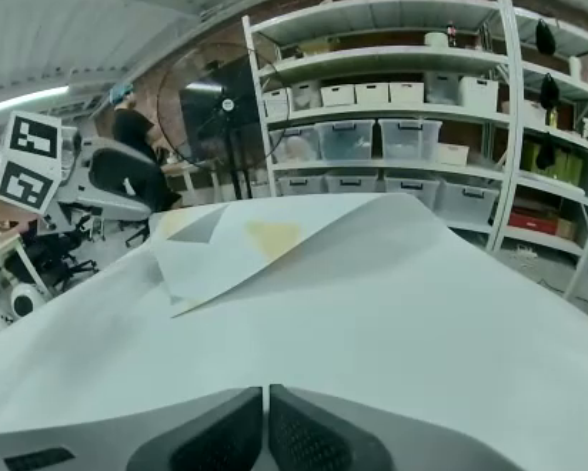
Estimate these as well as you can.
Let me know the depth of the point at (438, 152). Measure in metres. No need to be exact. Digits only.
1.51
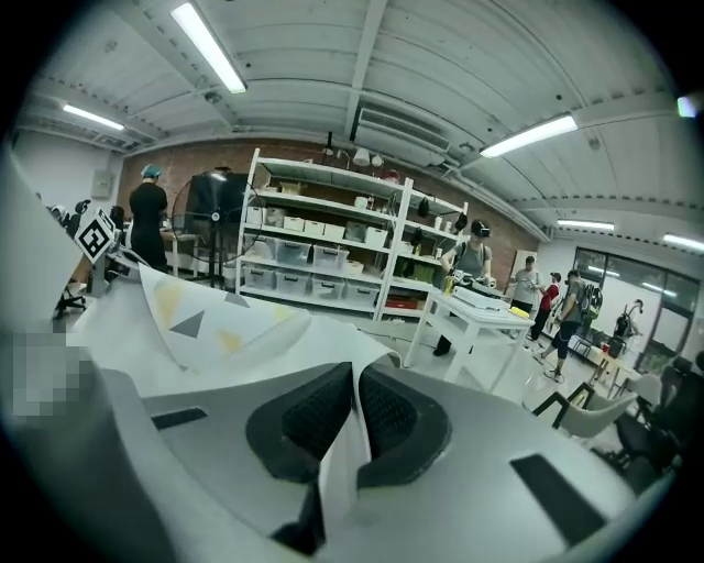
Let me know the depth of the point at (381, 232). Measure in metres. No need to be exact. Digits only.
2.06
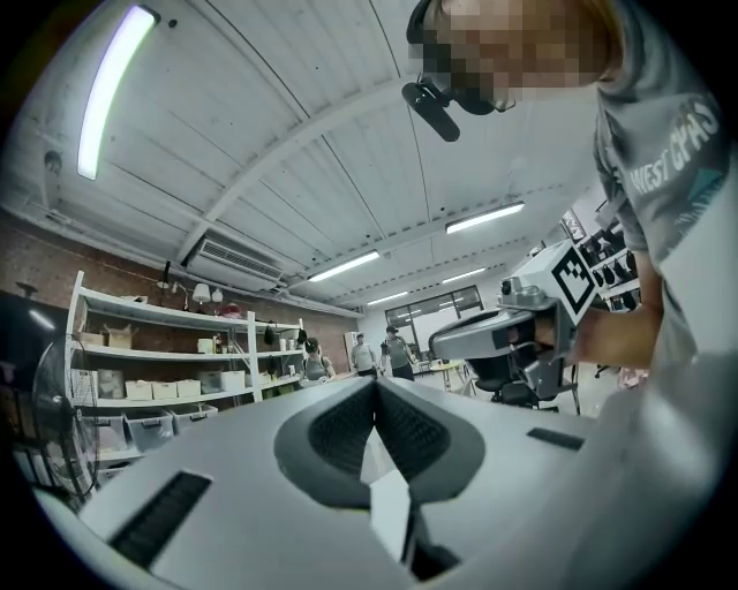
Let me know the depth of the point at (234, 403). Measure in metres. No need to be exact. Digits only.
1.85
